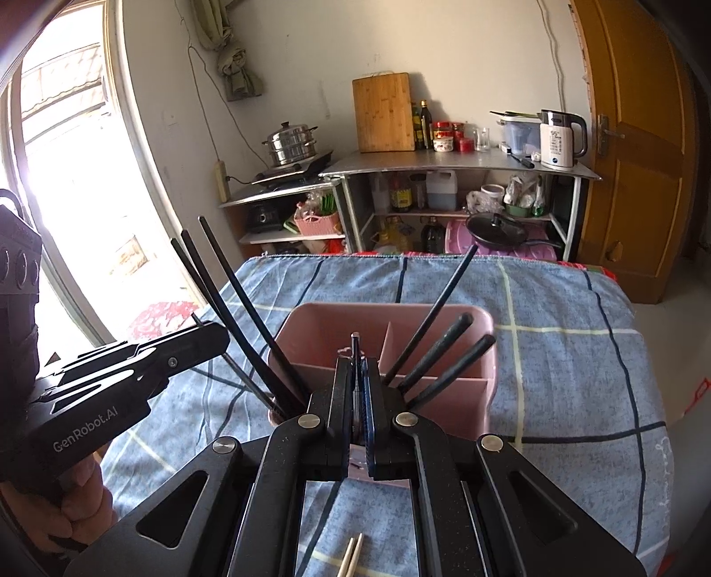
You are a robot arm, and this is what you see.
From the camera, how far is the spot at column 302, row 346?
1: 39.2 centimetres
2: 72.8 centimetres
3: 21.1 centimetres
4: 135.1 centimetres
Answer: 3
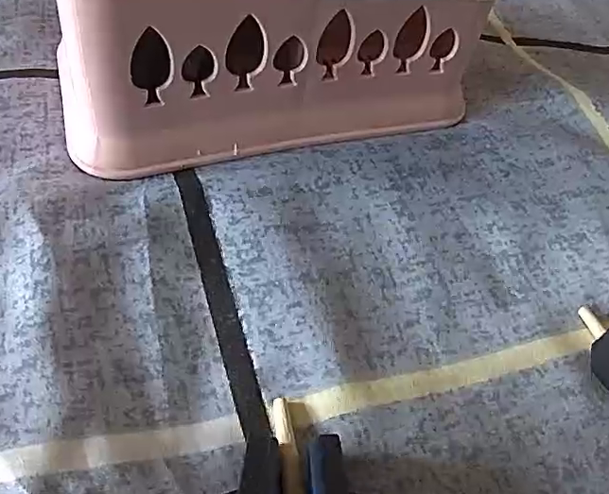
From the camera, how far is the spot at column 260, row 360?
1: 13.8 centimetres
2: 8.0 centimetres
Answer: 1
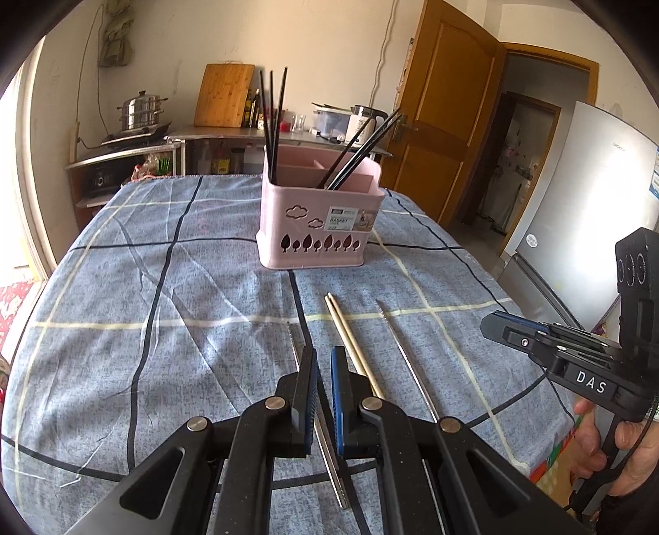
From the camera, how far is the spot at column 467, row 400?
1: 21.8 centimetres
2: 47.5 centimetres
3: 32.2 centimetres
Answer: 1
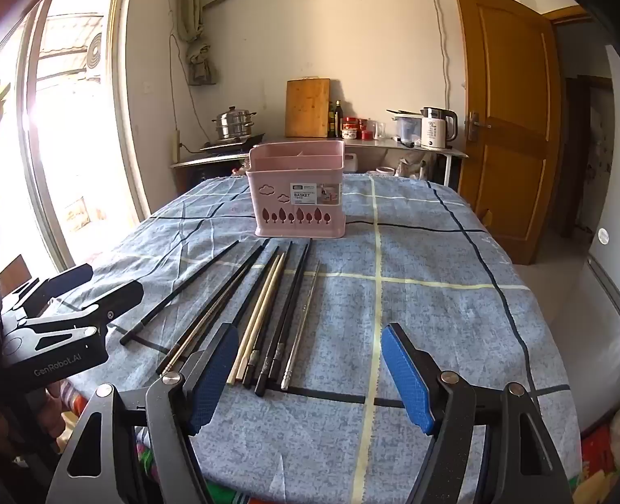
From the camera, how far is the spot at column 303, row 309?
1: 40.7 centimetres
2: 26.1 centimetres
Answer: 2
